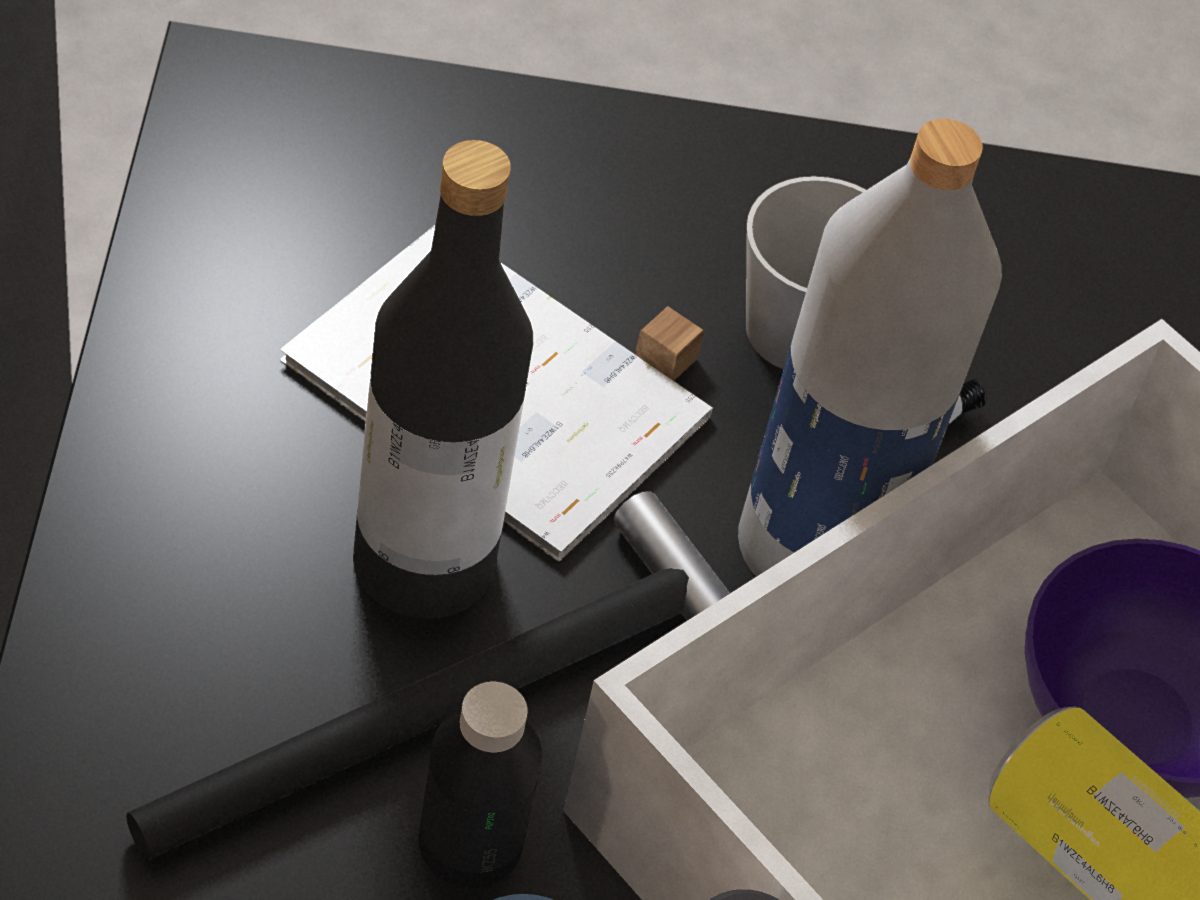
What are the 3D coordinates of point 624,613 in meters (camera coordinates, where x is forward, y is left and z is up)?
(1.353, -0.013, -0.085)

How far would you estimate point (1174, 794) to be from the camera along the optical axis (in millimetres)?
1231

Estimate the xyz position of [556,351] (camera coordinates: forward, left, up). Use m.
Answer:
(1.475, 0.025, 0.056)

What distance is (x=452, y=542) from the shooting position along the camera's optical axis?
1313mm

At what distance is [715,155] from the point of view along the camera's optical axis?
1.602 metres

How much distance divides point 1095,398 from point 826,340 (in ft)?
0.661

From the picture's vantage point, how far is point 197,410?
1429 mm

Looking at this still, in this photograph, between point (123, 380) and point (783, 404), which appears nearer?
point (783, 404)

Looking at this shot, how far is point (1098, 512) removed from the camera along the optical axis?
4.801 ft

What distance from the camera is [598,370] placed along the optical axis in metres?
1.471

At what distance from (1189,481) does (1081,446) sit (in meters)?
0.062

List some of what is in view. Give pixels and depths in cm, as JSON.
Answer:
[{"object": "hammer", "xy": [445, 688], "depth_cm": 130.9}]

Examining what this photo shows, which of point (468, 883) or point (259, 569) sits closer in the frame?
point (468, 883)

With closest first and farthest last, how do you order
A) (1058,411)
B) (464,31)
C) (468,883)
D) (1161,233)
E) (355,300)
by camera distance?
(468,883)
(1058,411)
(355,300)
(1161,233)
(464,31)

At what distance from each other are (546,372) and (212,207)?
0.743 feet

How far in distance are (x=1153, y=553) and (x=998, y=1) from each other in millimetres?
1867

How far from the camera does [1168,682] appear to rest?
4.567ft

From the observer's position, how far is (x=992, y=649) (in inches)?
54.94
